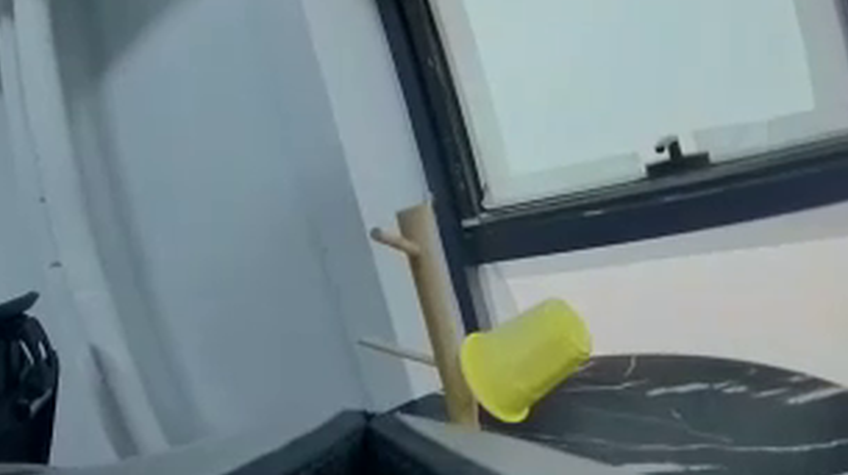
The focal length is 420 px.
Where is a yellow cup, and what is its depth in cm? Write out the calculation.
Position in the image: (512, 365)
Edges: (499, 326), (555, 385)
Size in pixels = √((555 - 499)² + (385 - 326)²) = 81 px
Real size ≈ 5.7 cm
Depth = focal length × real size / size in pixels = 420 × 5.7 / 81 = 29.6 cm
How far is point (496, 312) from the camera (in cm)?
91.8
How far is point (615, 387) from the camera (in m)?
0.508
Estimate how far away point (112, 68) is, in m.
0.976
